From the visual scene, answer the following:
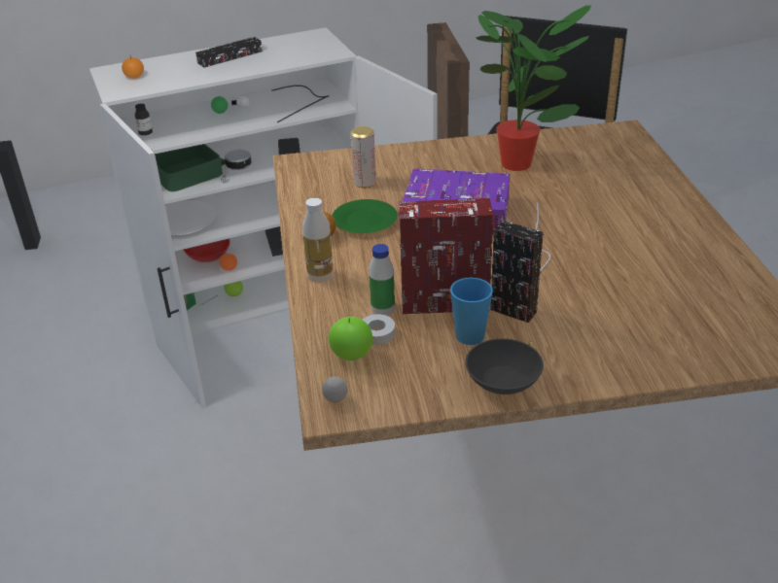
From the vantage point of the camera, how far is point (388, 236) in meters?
1.919

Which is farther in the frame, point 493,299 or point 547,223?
point 547,223

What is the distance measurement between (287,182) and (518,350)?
0.814 metres

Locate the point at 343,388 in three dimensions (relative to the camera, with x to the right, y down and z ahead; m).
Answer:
(-0.074, 0.159, 1.487)

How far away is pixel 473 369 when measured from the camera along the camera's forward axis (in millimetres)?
1534

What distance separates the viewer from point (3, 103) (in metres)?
3.711

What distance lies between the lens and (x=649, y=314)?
5.493 ft

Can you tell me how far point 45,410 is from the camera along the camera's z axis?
281.4 centimetres

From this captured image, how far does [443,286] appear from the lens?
5.449ft

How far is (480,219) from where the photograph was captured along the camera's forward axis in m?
1.578

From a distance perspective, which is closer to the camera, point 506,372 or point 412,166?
point 506,372

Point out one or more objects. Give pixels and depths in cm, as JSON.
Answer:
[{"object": "box", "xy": [515, 270], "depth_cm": 161.5}]

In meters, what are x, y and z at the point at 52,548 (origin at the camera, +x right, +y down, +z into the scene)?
(-0.887, 0.677, 2.382)

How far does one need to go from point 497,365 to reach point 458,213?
0.274 metres

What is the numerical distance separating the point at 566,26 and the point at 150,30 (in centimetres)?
237.2

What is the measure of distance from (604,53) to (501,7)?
4.813 feet

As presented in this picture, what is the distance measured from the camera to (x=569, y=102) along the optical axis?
10.416ft
